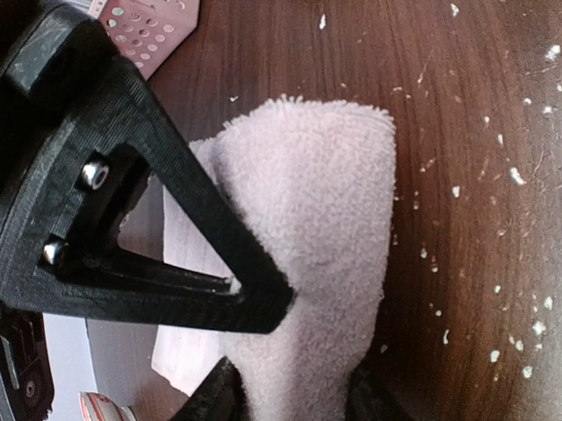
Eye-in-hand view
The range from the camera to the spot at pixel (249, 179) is 8 centimeters.
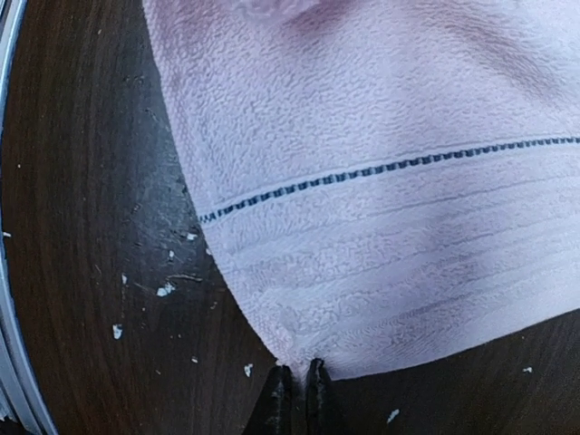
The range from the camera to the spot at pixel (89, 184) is 9 centimeters.
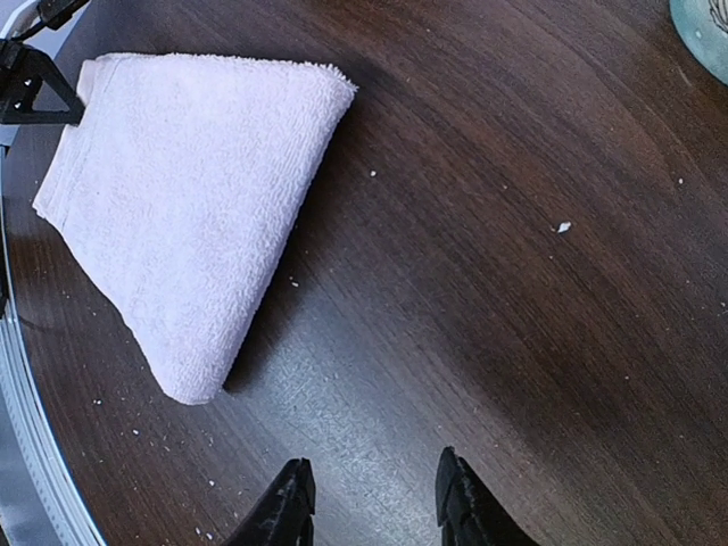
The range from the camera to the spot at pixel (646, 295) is 11 centimeters.
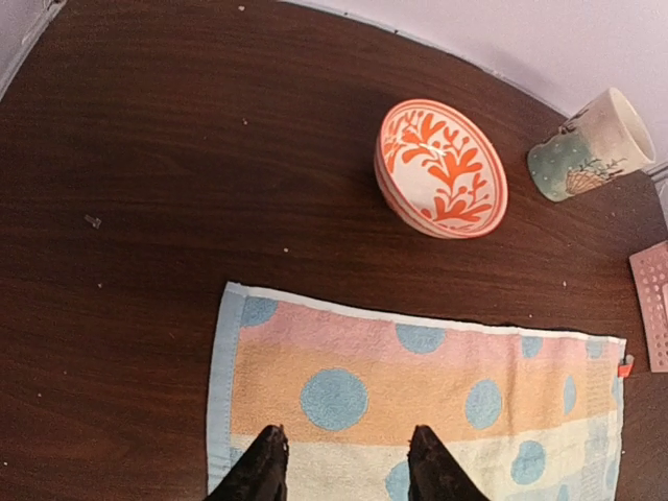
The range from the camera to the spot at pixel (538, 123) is 42 centimeters.
